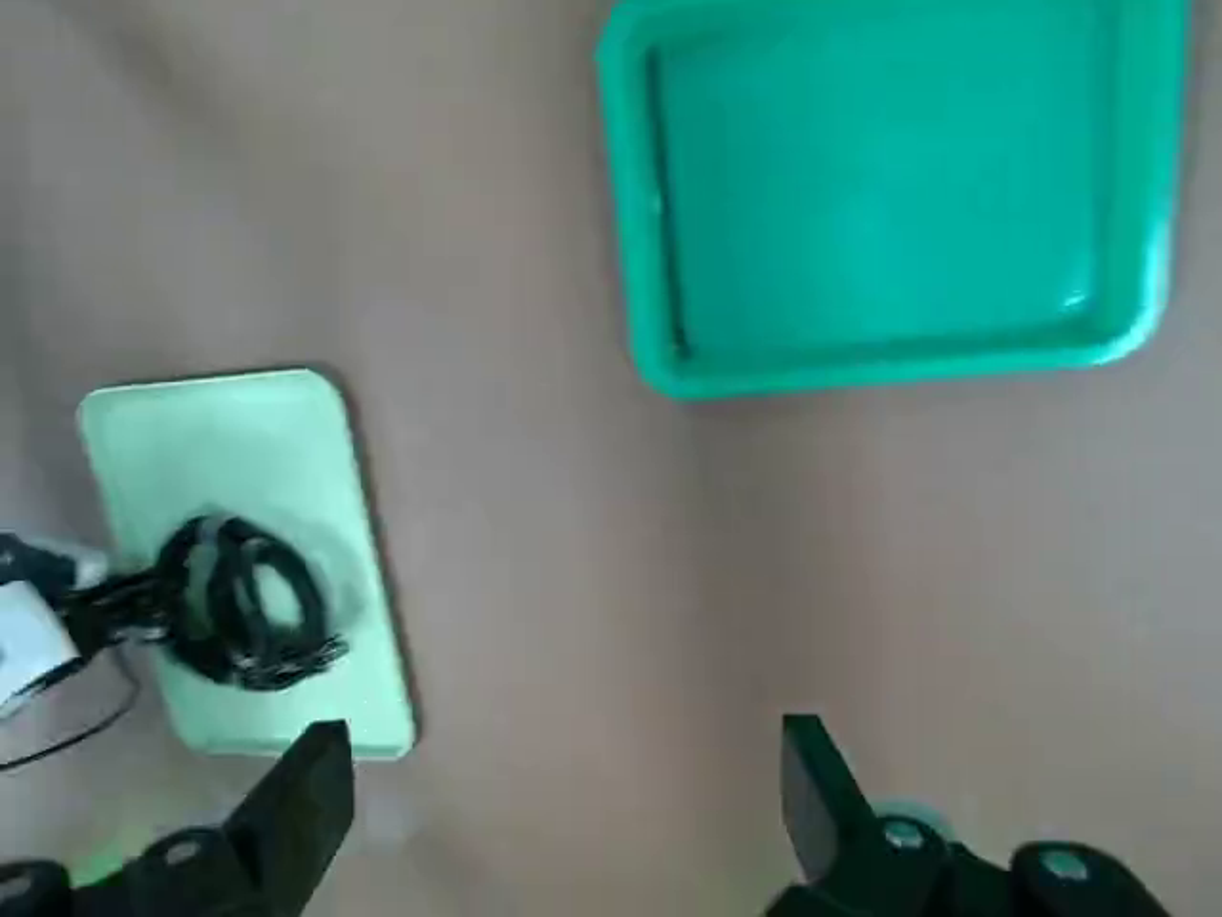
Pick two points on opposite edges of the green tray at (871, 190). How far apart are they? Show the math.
Actual size ≈ 33.9 cm
Edge pixels: (615, 198), (1173, 198)
Size in pixels = 1173 - 615 = 558 px
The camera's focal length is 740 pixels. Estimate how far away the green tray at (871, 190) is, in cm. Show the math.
Distance from the camera = focal length × actual size / size in pixels = 740 × 33.9 / 558 = 45.0 cm
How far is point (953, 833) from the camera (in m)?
0.615
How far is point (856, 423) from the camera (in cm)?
53.3
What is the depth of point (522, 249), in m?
0.548
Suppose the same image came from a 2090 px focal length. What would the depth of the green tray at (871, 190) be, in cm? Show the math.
Distance from the camera = focal length × actual size / size in pixels = 2090 × 33.9 / 558 = 127.0 cm
